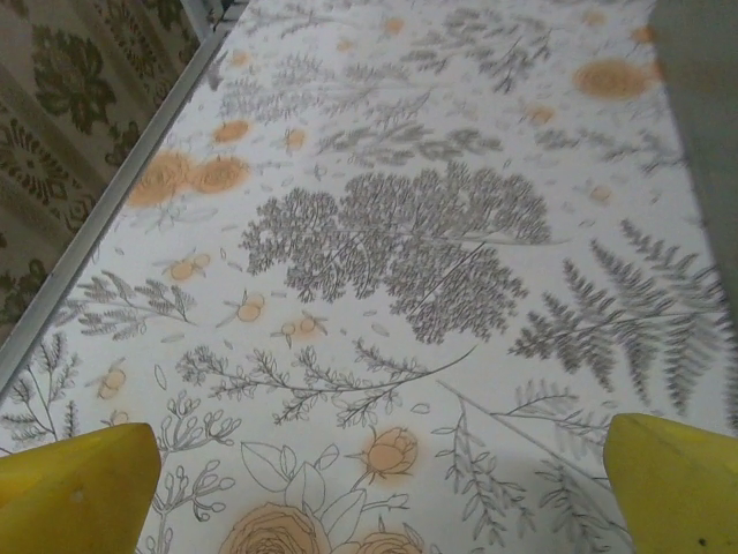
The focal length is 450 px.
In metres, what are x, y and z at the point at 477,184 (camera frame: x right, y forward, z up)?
(0.056, 0.238, 0.050)

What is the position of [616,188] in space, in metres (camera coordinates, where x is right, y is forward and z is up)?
(0.123, 0.225, 0.045)

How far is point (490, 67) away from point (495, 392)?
0.22m

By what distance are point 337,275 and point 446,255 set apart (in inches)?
2.11

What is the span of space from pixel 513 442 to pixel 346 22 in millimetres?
319

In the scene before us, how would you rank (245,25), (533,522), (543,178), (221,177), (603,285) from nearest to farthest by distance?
(533,522), (603,285), (543,178), (221,177), (245,25)

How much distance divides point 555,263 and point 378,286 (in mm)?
82

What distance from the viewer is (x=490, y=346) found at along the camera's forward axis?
0.19m

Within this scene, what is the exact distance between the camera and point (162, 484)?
17.5 centimetres

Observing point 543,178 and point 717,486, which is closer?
point 717,486

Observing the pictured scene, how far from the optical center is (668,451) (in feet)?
0.25

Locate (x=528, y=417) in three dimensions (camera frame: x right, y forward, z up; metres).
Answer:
(0.060, 0.171, -0.053)

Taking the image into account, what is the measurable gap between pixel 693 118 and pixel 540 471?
0.630 feet

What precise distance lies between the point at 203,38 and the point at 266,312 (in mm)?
354

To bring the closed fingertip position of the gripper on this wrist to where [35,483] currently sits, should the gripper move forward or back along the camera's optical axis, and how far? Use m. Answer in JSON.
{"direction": "back", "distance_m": 0.025}

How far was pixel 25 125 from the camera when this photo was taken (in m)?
0.28

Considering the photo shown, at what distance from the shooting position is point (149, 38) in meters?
0.38

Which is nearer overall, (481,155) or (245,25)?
(481,155)

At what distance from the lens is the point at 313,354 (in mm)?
197

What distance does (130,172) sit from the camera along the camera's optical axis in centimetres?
32.5

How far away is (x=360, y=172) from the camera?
254 mm

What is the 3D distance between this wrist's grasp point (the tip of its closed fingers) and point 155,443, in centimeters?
4.7

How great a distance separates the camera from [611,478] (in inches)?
3.68

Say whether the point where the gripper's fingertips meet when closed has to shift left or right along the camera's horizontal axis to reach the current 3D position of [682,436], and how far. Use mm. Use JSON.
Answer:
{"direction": "right", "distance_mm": 54}

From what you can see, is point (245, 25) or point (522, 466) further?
point (245, 25)

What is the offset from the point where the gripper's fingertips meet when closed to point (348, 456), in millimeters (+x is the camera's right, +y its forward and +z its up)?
(-11, 78, -34)

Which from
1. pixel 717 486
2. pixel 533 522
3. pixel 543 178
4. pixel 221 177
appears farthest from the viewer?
pixel 221 177
